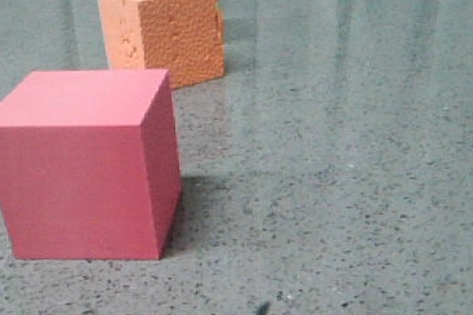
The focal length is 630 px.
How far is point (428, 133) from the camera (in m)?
0.345
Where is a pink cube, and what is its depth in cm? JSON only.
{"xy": [79, 143], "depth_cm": 23.4}
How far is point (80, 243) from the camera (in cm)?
25.8
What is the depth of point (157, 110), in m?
0.255
